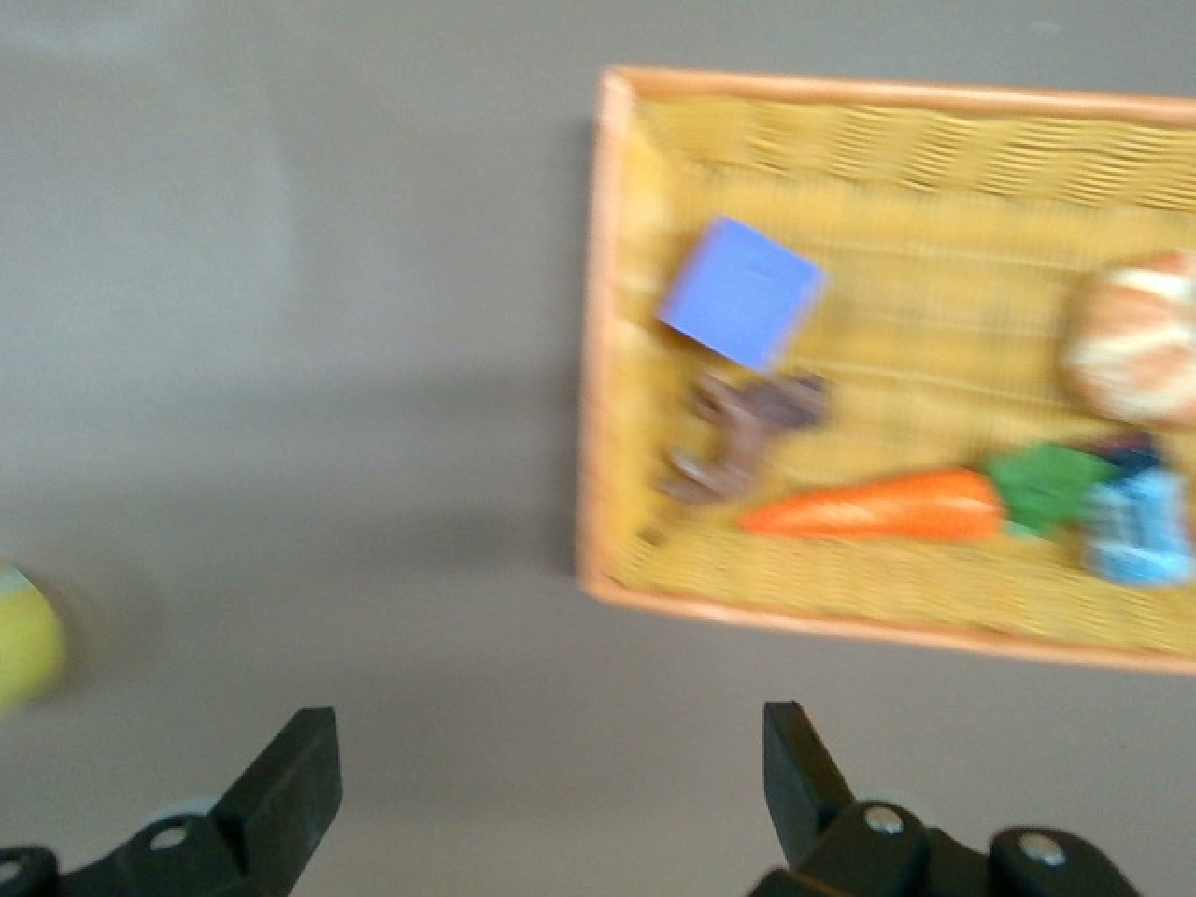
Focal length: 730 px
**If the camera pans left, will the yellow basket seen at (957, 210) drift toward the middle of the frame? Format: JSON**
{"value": "no"}

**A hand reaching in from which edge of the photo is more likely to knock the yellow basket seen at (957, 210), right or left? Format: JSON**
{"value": "right"}

